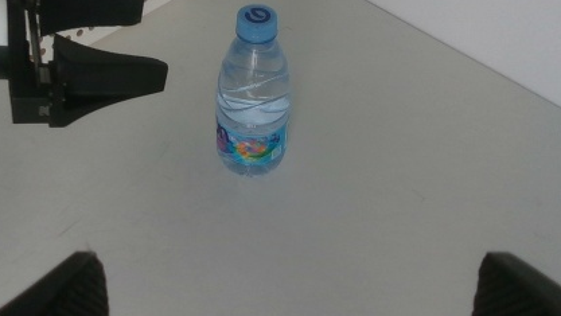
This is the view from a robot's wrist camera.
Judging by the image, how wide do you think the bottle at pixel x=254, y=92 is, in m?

0.060 meters

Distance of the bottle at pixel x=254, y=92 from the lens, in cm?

47.0 centimeters

